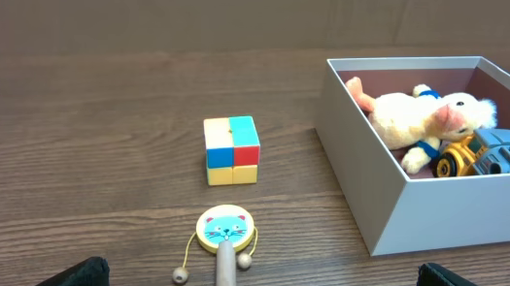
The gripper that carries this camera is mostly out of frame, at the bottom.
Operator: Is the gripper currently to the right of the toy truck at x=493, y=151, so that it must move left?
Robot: No.
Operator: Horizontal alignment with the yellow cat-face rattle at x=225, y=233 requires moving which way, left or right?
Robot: left
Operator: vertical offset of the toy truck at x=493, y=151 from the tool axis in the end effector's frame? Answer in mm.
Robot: 41 down
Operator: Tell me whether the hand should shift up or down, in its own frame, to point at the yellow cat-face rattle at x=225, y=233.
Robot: down
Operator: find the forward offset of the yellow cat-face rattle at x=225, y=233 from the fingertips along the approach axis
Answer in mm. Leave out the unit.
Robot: 142
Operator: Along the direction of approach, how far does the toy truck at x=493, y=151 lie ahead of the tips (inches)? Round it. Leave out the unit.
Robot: 7
